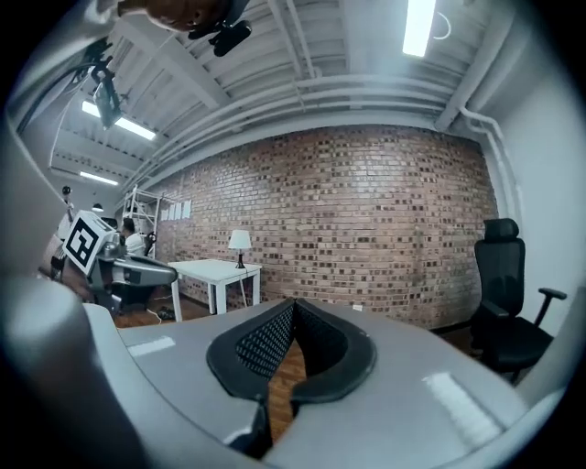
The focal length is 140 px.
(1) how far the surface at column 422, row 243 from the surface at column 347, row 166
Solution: roughly 1.07 m
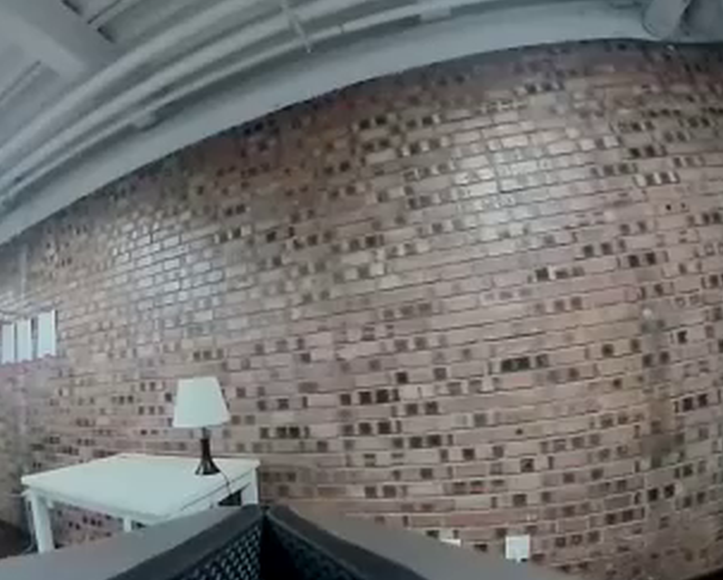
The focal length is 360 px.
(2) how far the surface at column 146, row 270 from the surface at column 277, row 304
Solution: roughly 0.79 m
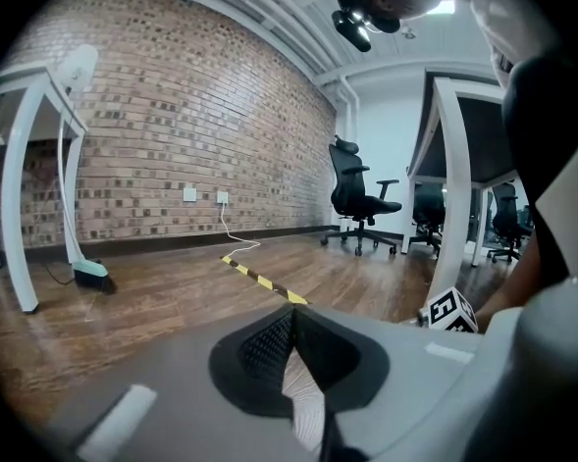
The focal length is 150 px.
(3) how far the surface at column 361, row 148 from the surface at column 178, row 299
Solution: roughly 2.78 m
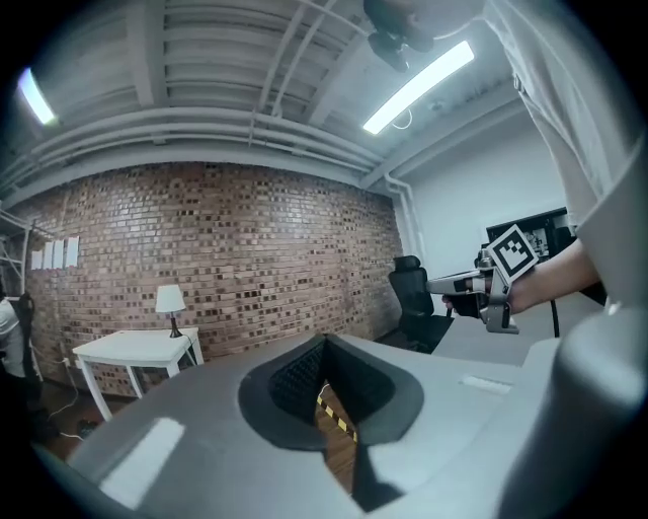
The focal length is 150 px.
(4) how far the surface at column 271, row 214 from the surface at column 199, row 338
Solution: roughly 1.35 m
